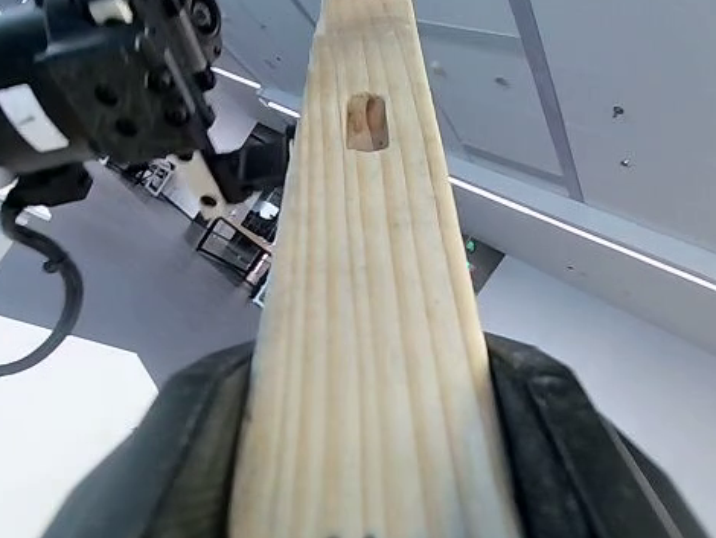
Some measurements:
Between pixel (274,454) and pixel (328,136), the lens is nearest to pixel (274,454).
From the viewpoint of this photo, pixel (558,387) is 6.7 centimeters away.
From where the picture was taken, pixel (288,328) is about 8.6 centimeters away.
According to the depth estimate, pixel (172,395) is 7.2 centimeters from the camera.
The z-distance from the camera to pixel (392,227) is 10.2 centimeters.
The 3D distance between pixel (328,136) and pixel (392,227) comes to 3.6 centimeters.
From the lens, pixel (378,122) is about 12.6 centimeters away.
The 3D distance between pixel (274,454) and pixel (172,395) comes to 1.8 centimeters.
